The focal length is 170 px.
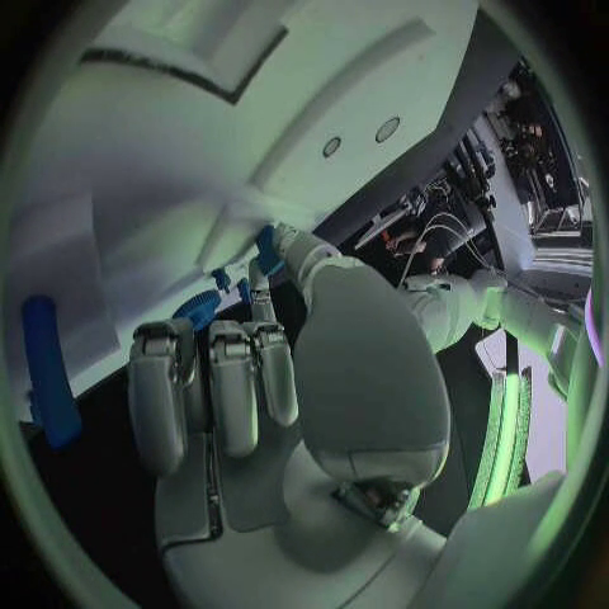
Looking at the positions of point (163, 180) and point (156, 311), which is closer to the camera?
point (163, 180)

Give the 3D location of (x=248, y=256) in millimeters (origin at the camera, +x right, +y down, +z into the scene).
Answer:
(-50, -37, 158)

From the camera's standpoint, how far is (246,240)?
12.7cm

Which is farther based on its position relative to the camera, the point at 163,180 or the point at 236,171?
the point at 236,171

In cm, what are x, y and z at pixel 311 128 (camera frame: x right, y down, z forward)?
(0.5, -6.5, 6.3)

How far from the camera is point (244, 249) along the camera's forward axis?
0.450 feet

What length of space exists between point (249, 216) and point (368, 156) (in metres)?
0.11

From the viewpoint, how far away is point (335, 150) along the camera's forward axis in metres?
0.09

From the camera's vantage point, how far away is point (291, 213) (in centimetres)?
13.8

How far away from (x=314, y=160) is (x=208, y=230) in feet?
0.23

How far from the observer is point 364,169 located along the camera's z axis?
138 mm

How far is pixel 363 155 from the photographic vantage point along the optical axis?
0.11 meters

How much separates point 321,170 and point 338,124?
0.04m

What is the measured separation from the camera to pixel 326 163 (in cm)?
9.7

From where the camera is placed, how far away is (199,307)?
16.3 cm

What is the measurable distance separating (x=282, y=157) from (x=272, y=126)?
16mm

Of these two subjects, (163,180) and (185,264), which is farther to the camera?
(185,264)

